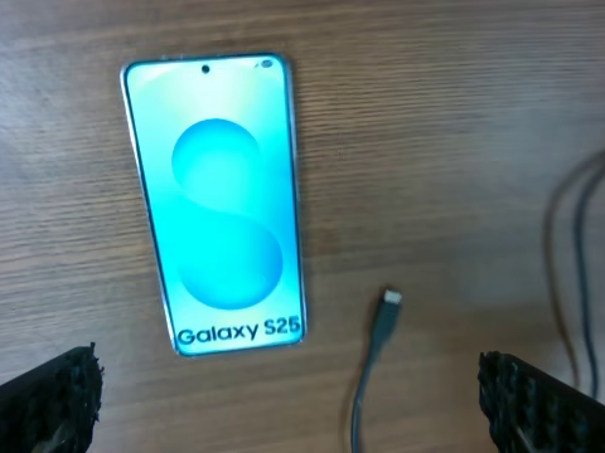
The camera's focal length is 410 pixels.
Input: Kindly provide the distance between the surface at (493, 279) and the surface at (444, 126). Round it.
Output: 10 cm
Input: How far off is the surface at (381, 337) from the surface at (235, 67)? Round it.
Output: 16 cm
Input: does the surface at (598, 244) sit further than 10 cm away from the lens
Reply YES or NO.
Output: YES
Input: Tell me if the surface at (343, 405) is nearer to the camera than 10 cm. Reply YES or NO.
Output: NO
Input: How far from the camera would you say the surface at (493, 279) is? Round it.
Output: 24 cm
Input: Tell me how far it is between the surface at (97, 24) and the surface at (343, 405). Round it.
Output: 24 cm
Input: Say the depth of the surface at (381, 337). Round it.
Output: 24 cm
